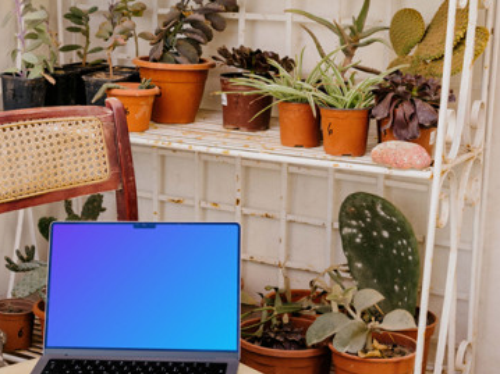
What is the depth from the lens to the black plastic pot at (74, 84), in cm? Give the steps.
Opposite edges: (45, 103), (104, 65)
Actual size across the line of sight ≈ 19.2 cm
Apparent size = √((104 − 45)² + (103 − 65)²) = 70 px
Focal length ≈ 890 px
Distance from the camera = focal length × actual size ÷ apparent size = 890 × 19.2 ÷ 70 = 244.1 cm
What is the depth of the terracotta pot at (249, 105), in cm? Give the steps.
Opposite edges: (241, 72), (241, 130)
Actual size across the line of sight ≈ 14.2 cm
Apparent size = 130 − 72 = 58 px
Distance from the camera = focal length × actual size ÷ apparent size = 890 × 14.2 ÷ 58 = 217.9 cm
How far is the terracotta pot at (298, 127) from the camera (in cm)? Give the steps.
Opposite edges: (298, 102), (298, 147)
Actual size across the line of sight ≈ 10.2 cm
Apparent size = 147 − 102 = 45 px
Distance from the camera = focal length × actual size ÷ apparent size = 890 × 10.2 ÷ 45 = 201.7 cm
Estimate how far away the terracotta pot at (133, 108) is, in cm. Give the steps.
Opposite edges: (106, 93), (159, 93)
Actual size across the line of sight ≈ 13.1 cm
Apparent size = 159 − 106 = 53 px
Distance from the camera = focal length × actual size ÷ apparent size = 890 × 13.1 ÷ 53 = 220.0 cm
